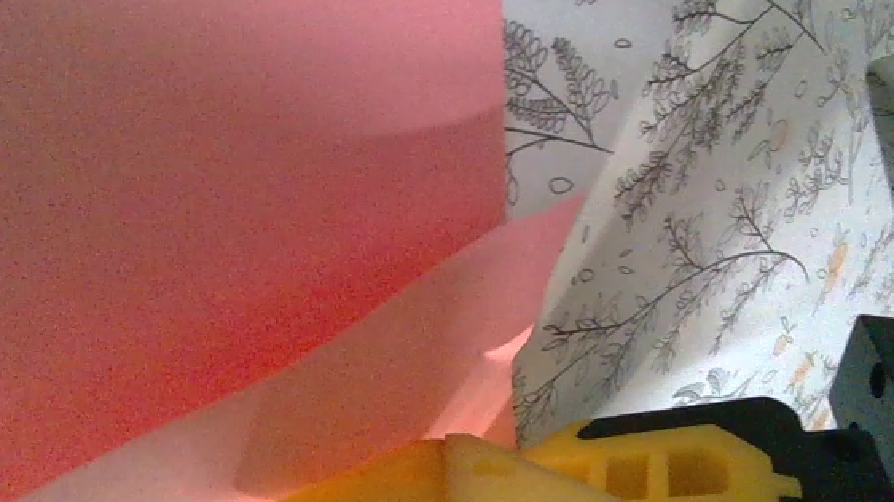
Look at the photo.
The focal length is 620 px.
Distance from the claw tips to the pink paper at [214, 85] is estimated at 6.3 centimeters.
